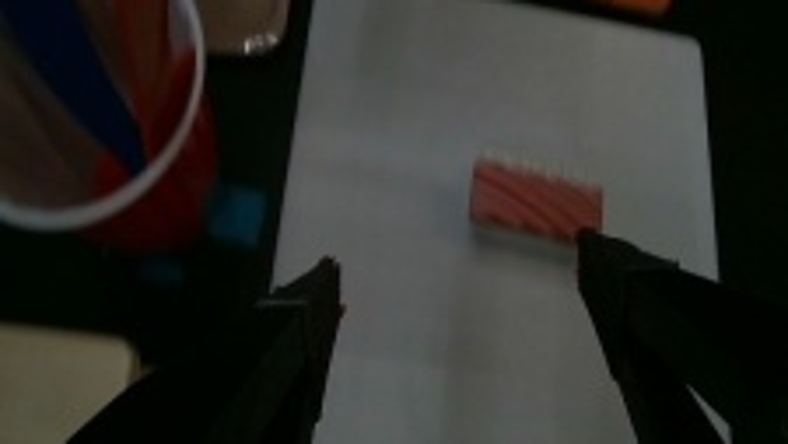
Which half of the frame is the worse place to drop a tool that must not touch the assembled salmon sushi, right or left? Right.
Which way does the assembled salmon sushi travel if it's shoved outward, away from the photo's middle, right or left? Right.
